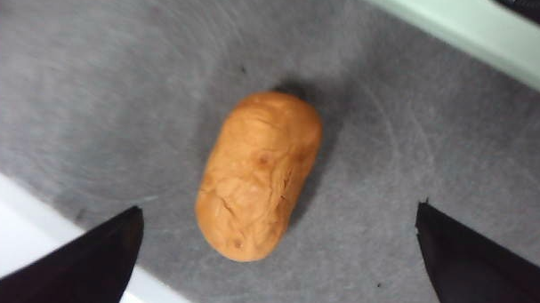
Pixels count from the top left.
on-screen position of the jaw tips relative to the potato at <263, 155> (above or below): Below.
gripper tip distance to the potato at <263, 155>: 7.1 cm.
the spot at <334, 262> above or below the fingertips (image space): Below.
